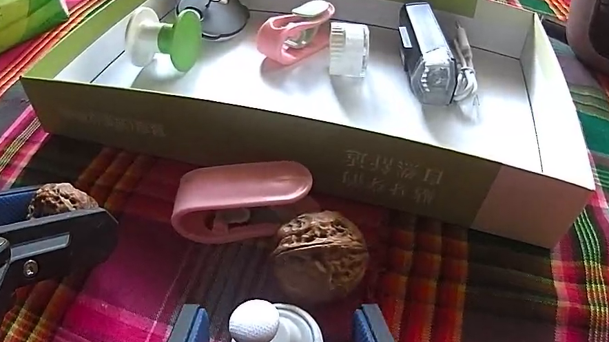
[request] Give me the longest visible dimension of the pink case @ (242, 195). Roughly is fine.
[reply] ~4cm
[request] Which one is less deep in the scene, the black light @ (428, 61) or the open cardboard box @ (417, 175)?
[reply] The open cardboard box
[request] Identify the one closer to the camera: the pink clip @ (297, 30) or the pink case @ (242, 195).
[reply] The pink case
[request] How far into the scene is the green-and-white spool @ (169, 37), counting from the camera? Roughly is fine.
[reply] ~20cm
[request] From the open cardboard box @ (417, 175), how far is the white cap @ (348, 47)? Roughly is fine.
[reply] ~8cm
